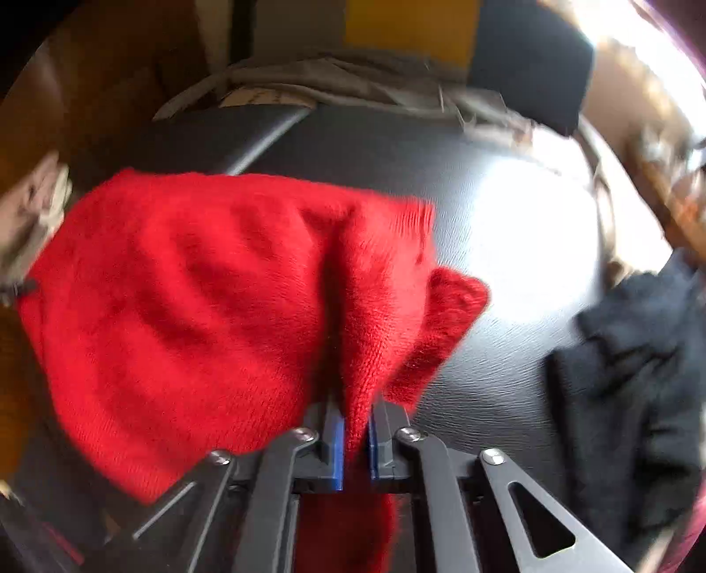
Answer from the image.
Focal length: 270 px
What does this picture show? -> It shows a gripper at a red knit-like cloth draped over a glossy black surface, with other fabrics lying around it.
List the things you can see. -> Red fabric, black leather-like surface, dark cloth, greyish-beige fabric, gripper fingers
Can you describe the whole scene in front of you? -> My two-fingered gripper is at a piece of soft red fabric that lies over a shiny black, leather-like surface. A dark bundle of cloth is on the right, and more greyish-beige fabric lies along the far side. The background is blurry, with a bright light at the top right.
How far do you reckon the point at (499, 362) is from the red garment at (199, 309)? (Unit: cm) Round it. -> 18 cm
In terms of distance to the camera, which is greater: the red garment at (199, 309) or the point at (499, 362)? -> the point at (499, 362)
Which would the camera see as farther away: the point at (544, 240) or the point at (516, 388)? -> the point at (544, 240)
